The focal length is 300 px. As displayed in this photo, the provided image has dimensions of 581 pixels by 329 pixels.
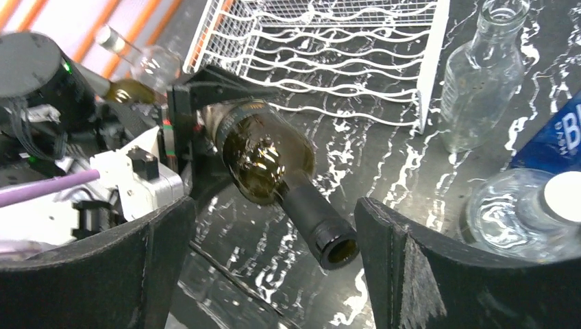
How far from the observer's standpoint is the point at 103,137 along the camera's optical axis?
25.7 cm

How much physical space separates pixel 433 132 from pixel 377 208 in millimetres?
388

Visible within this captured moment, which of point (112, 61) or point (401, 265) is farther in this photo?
point (112, 61)

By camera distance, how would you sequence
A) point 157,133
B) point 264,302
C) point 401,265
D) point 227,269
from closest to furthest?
point 401,265
point 157,133
point 264,302
point 227,269

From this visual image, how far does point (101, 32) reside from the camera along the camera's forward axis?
45.7 centimetres

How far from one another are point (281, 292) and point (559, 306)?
0.48 m

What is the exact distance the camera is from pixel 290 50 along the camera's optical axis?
60.1 cm

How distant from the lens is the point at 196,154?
30.5cm

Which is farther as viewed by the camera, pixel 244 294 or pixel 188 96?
pixel 244 294

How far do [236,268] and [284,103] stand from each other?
0.32 meters

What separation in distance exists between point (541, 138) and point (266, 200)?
0.29 meters

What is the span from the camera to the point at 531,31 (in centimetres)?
43.8

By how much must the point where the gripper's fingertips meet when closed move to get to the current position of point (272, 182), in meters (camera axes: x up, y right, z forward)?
(0.006, -0.006, 0.073)

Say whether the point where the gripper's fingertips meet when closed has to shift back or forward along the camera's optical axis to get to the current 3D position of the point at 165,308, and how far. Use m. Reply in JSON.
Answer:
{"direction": "back", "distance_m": 0.035}

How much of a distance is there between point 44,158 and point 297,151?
21.9 cm

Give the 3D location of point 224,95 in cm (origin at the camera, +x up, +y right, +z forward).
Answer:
(6.5, -6.0, 26.6)

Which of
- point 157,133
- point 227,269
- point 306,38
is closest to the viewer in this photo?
point 157,133

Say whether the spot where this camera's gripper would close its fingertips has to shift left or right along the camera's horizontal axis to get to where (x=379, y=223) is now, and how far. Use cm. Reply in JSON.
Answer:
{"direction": "right", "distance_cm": 4.1}

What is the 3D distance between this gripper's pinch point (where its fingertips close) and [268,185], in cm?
7.6

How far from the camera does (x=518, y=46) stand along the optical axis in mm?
439

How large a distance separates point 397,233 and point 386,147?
0.40 metres

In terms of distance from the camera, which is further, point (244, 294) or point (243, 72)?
point (243, 72)

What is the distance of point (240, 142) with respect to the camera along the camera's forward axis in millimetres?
240

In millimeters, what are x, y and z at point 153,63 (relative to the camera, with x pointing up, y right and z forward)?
(183, -242, 520)

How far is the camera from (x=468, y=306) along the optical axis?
0.06 metres

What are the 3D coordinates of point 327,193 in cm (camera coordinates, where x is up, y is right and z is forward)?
(-4.3, 6.0, 49.5)

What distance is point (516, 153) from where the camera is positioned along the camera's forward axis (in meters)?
0.38
